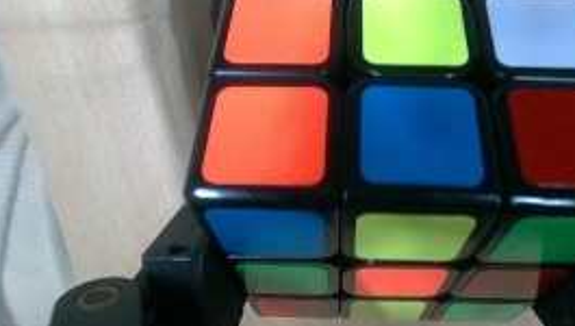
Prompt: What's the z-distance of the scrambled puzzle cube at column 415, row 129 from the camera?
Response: 6.3 centimetres

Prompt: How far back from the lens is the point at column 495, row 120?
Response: 6.2 centimetres

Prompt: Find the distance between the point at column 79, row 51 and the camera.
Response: 13.8 centimetres

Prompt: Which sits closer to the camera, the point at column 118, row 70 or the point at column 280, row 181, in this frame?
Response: the point at column 280, row 181

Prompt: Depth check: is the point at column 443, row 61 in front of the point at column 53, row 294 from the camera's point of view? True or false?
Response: true

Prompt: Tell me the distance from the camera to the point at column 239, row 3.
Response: 7.5 centimetres

